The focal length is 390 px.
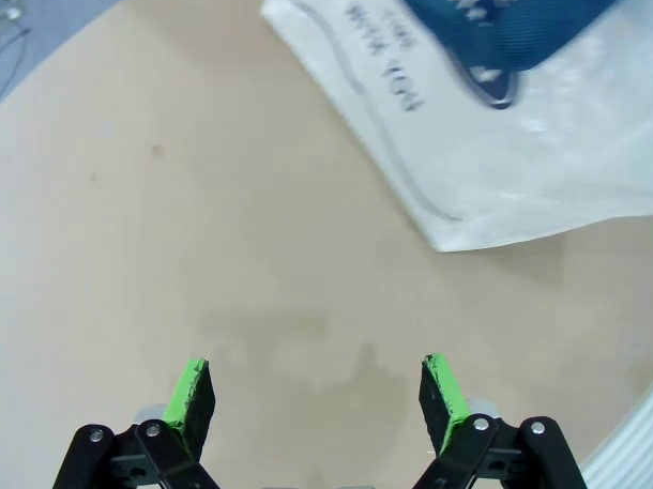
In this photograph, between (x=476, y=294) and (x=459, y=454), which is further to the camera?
(x=476, y=294)

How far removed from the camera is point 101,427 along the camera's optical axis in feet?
0.288

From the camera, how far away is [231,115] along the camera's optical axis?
0.924 ft

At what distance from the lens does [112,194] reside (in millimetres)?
276

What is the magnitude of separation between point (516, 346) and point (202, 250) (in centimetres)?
23.5

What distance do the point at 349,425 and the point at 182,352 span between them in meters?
0.128

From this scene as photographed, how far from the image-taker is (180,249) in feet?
0.876

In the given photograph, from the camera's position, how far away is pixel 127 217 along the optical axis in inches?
10.73

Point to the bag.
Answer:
[538, 144]

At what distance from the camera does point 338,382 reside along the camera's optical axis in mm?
248

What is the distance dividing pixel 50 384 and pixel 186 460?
27.2 centimetres

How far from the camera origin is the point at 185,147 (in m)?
0.279

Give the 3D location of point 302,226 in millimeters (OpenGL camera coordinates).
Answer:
(-17, 13, -266)

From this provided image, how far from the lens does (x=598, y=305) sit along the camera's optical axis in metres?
0.246

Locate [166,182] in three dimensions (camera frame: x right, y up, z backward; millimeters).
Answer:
(-122, 48, -276)

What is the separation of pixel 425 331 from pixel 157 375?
19.4 cm

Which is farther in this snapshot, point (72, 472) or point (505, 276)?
point (505, 276)
